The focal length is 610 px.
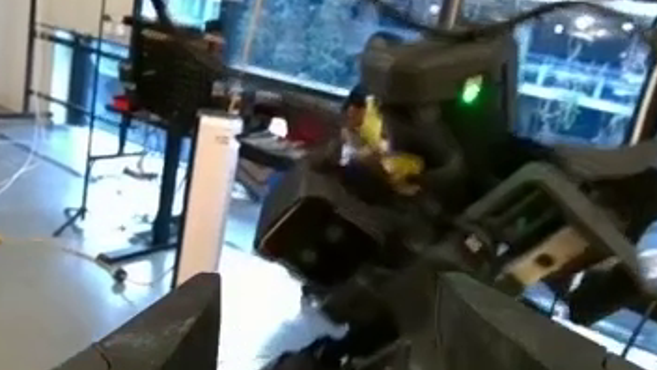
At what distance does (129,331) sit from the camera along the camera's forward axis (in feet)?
0.252

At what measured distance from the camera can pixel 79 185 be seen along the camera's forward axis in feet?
11.903

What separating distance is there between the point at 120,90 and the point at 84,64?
1.951 m

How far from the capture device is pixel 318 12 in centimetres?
353.9

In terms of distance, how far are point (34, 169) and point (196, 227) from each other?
2.218 meters

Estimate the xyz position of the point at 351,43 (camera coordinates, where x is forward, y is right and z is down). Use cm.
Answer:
(345.0, 12.1, -79.5)

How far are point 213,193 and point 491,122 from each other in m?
1.840

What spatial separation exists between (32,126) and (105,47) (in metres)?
1.055

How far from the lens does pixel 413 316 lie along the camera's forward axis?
24.2cm

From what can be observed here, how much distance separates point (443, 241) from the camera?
25.6 cm

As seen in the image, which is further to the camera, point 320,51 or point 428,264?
point 320,51

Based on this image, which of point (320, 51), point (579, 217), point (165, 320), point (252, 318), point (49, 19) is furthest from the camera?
point (49, 19)

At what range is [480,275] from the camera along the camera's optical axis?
0.731ft

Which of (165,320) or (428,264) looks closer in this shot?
(165,320)

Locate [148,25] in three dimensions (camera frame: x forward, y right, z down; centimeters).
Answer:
(239.4, -73.2, -64.5)

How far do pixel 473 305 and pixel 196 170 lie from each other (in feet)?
6.584

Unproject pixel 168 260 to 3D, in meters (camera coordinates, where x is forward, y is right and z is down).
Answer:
(2.956, -0.802, 0.378)

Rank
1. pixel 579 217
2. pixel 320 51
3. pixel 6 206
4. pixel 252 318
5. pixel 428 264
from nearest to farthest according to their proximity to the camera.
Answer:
1. pixel 579 217
2. pixel 428 264
3. pixel 252 318
4. pixel 6 206
5. pixel 320 51

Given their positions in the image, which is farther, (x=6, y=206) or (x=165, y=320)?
(x=6, y=206)

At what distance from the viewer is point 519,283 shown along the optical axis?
8.64 inches

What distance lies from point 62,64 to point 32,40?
15.83 inches

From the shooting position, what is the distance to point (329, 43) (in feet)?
11.556

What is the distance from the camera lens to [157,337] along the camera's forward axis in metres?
0.076
